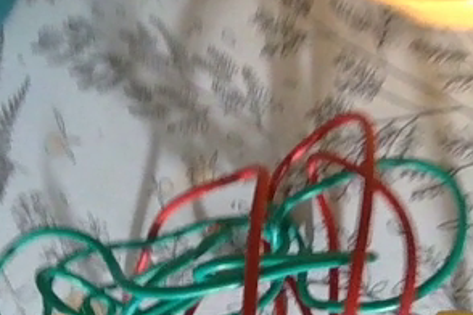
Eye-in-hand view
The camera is 20.1 centimetres above the work surface.
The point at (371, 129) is 0.0 centimetres above the work surface.
